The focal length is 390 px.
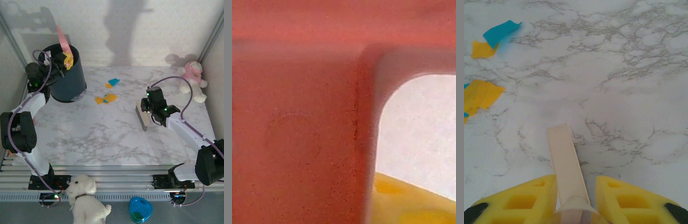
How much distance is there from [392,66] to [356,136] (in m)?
0.014

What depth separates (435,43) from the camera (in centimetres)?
7.7

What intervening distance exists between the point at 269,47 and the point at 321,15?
27 mm

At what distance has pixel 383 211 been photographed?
0.258ft

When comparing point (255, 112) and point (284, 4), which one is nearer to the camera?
point (255, 112)

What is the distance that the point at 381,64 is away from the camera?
0.062m

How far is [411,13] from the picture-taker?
0.086m

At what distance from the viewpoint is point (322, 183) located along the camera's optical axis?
0.070m

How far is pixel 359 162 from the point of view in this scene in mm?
69

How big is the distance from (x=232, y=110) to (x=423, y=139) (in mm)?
909

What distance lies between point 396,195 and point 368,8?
0.040 meters

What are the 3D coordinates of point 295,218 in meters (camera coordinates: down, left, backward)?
(0.019, 0.009, -0.071)

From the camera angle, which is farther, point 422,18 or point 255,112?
point 422,18

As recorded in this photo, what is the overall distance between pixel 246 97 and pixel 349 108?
0.057ft

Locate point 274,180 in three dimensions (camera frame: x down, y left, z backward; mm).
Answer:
(12, 12, -68)

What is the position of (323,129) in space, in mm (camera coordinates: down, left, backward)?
(3, 4, -67)

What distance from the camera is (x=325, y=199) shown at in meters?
0.071

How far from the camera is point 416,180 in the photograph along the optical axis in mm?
935

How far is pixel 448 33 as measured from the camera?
81 millimetres
